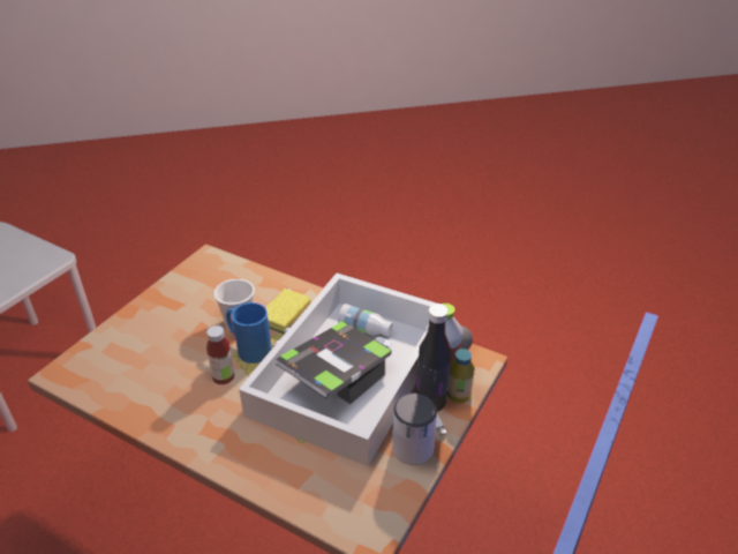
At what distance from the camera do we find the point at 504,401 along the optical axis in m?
2.371

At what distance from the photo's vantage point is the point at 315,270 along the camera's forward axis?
9.677 ft

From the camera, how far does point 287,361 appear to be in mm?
1278

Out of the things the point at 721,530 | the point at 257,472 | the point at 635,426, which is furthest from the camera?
the point at 635,426

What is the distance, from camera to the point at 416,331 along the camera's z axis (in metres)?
1.473

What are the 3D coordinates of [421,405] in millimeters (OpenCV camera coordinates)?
(89, 219, 1169)

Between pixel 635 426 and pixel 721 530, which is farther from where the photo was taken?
pixel 635 426

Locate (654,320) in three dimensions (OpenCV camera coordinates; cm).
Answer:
(49.6, 7.5, 119.2)

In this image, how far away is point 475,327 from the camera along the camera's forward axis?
2.668 metres

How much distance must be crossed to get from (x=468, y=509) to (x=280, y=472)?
1.018 meters

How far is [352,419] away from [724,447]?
1533 millimetres

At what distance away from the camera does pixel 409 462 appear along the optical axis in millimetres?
1197

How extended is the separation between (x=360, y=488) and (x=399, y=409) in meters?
0.152

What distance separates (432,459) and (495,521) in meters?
0.919

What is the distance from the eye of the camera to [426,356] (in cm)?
121.8

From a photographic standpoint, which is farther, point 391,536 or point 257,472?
point 257,472

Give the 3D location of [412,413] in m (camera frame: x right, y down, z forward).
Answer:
(0.073, 0.230, 1.155)

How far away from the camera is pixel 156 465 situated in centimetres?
215.7

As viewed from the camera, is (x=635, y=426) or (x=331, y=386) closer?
(x=331, y=386)

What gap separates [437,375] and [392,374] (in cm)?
15.7

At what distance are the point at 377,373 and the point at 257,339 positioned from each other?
0.247 m

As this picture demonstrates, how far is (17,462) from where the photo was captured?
85.28 inches

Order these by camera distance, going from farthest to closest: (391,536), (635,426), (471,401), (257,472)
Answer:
(635,426)
(471,401)
(257,472)
(391,536)
